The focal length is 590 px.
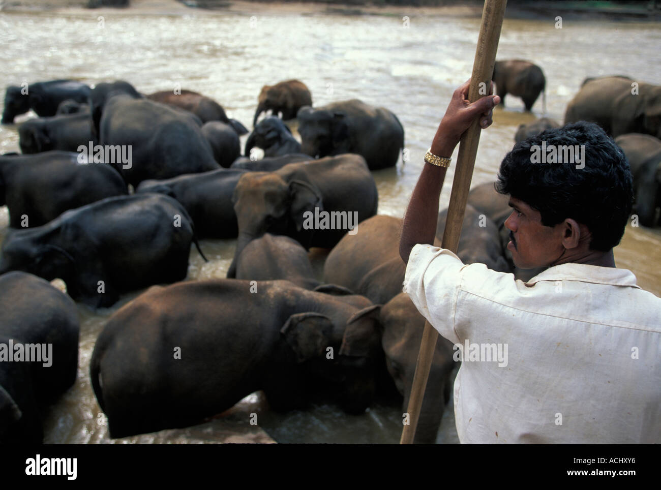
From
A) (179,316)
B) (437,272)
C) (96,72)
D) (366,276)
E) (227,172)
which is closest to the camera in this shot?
(437,272)

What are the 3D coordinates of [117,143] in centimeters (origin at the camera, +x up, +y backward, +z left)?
(122, -705, 255)

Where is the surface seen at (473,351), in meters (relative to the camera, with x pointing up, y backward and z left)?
(-0.28, -1.54, -0.38)

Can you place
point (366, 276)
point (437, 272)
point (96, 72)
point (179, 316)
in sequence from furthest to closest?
point (96, 72) > point (366, 276) > point (179, 316) > point (437, 272)

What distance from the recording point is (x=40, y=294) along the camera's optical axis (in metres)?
3.97

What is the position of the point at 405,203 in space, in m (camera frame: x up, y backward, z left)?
(0.53, -7.56, -0.96)

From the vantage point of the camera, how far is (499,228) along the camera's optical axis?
551 centimetres

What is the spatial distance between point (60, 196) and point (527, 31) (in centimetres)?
2715

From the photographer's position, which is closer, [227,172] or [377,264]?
[377,264]

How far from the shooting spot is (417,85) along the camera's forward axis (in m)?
14.7

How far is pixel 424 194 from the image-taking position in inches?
69.2

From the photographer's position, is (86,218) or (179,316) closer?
(179,316)

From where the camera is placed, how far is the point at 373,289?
460cm

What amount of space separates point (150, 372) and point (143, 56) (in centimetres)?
1572

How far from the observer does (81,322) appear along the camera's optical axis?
15.9 ft

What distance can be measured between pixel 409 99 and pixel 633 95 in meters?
4.88

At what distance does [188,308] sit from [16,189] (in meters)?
3.49

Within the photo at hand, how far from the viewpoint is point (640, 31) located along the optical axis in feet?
97.5

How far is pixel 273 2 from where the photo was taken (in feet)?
111

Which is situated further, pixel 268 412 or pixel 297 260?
pixel 297 260

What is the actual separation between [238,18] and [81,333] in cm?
2636

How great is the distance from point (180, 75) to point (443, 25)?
18938 millimetres

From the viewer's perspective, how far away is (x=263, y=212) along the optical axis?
544 centimetres
